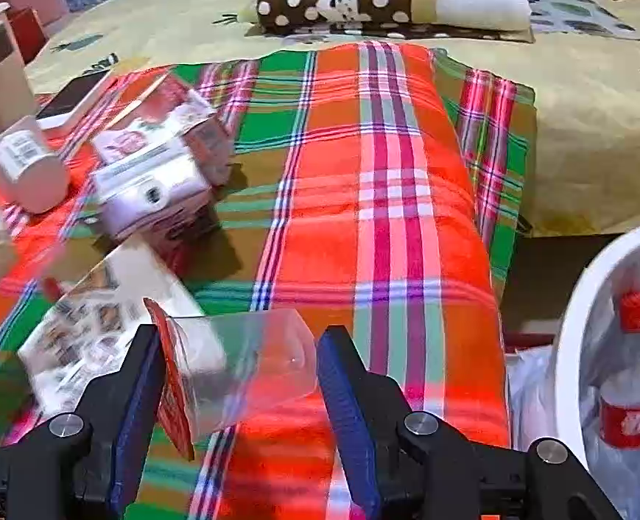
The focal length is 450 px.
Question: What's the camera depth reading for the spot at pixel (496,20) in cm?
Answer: 60.8

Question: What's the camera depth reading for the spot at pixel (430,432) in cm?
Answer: 8.1

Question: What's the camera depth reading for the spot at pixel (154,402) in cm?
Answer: 9.5

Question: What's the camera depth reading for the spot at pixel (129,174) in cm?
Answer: 19.8

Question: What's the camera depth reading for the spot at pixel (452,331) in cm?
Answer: 20.1

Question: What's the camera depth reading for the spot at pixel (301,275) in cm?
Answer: 23.5

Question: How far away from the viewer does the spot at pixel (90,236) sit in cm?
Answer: 28.2

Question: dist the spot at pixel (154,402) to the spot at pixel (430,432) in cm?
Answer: 6.0

